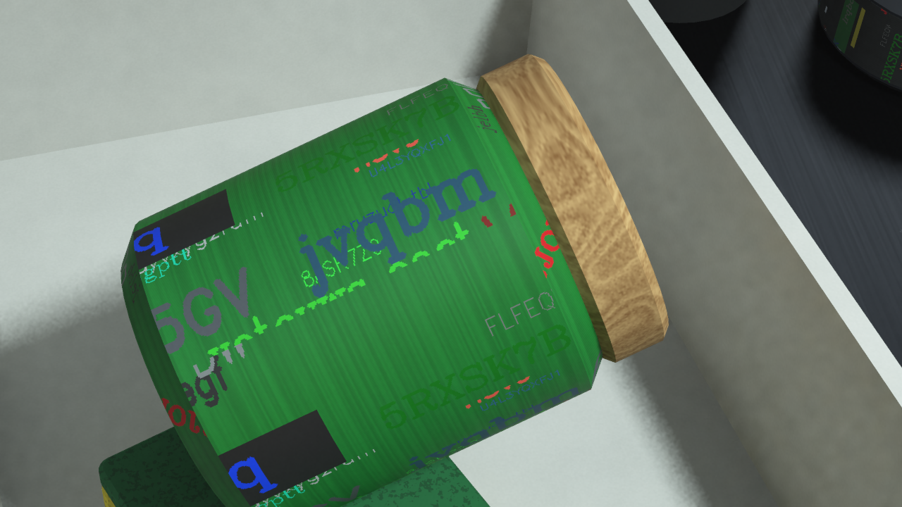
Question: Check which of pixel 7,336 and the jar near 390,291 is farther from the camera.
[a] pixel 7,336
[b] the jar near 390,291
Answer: [a]

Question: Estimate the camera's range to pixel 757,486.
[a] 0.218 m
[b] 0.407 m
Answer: [b]

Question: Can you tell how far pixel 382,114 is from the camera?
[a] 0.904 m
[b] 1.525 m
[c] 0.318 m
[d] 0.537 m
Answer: [c]

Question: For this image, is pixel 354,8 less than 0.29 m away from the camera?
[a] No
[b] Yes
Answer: [a]

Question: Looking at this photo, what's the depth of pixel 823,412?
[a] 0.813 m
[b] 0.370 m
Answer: [b]

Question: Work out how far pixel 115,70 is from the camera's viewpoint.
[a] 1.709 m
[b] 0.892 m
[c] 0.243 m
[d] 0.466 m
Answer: [d]

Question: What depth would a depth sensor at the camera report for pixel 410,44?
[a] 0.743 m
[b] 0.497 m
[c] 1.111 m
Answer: [b]

